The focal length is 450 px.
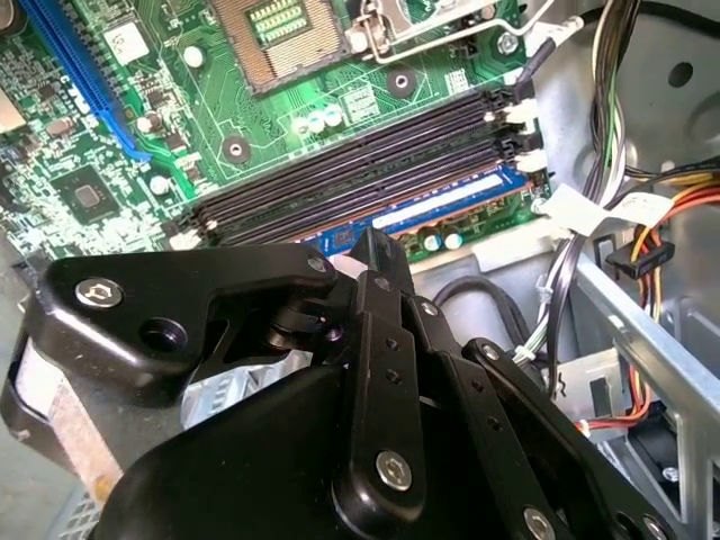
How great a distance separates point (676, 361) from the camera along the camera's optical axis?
0.14 m

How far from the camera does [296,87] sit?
0.587ft

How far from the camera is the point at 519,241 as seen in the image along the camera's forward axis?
0.723 feet

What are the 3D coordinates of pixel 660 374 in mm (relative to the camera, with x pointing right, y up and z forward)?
(107, -37, 157)

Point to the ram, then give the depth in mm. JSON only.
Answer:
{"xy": [451, 206], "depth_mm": 172}

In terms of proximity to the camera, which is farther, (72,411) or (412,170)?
(412,170)

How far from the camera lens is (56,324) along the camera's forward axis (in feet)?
0.20

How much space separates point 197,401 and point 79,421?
16.8 centimetres

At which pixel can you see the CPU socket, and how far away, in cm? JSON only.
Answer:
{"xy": [276, 35], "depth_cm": 16.9}

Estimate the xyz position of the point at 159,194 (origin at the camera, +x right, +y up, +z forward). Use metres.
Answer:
(-0.089, 0.033, 0.198)

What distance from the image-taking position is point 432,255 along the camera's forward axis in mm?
227

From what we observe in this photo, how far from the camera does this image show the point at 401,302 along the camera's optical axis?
0.420 ft

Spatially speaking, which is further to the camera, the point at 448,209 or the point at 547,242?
the point at 547,242

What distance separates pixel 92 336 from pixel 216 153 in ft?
0.47

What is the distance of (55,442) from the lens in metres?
0.07

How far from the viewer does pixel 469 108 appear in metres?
0.18

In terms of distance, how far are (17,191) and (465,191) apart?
7.66 inches

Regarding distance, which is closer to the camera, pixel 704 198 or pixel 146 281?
pixel 146 281

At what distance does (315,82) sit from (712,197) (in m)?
0.16
